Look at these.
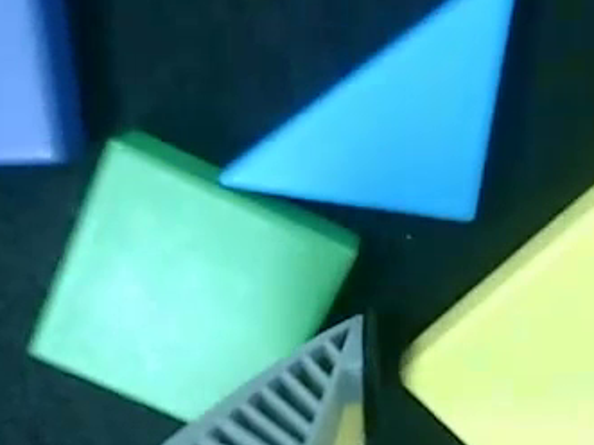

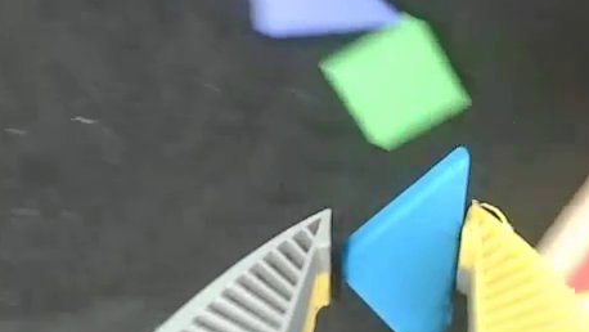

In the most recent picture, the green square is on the right.
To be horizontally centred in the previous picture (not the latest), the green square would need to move right.
